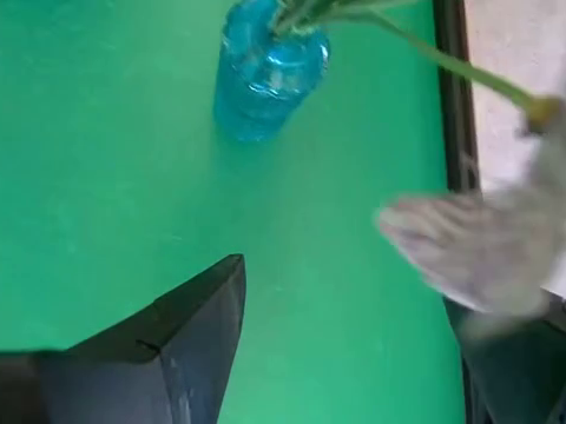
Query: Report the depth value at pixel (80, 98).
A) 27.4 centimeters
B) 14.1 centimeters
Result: A) 27.4 centimeters
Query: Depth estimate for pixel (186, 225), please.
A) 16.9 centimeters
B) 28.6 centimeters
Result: B) 28.6 centimeters
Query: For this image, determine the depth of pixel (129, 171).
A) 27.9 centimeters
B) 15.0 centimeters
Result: A) 27.9 centimeters
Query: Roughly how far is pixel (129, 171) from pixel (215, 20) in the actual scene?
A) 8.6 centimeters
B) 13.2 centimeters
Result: B) 13.2 centimeters
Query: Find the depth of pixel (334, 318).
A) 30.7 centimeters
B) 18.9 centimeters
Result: A) 30.7 centimeters
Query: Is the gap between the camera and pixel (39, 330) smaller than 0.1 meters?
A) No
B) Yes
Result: A) No
